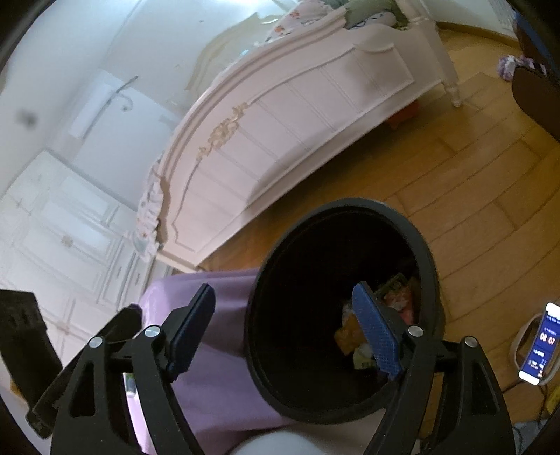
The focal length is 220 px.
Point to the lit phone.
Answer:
[541, 345]

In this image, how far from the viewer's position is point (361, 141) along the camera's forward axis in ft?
3.308

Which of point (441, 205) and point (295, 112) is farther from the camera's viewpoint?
point (295, 112)

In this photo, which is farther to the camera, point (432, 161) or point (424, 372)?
point (432, 161)

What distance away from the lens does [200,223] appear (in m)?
1.143

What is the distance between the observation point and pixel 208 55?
1.869m

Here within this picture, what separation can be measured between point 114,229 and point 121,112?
1.633m

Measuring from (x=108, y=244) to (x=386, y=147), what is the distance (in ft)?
8.970

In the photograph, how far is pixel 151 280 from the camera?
213.5 cm

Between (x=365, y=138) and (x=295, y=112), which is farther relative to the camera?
(x=365, y=138)

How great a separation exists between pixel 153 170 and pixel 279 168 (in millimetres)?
587

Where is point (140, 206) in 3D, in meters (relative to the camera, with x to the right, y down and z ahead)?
(-0.719, -0.140, 0.934)

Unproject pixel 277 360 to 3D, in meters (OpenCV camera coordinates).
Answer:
(-0.007, 0.193, 0.290)

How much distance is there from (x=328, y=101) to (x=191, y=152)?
591 millimetres

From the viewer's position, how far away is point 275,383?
0.778ft

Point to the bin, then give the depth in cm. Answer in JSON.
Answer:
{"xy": [425, 259], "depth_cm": 15.3}

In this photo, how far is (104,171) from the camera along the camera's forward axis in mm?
2065

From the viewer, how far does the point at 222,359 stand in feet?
0.789

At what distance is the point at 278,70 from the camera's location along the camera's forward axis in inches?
23.60

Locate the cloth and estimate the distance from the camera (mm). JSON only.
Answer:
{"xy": [217, 378], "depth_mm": 206}
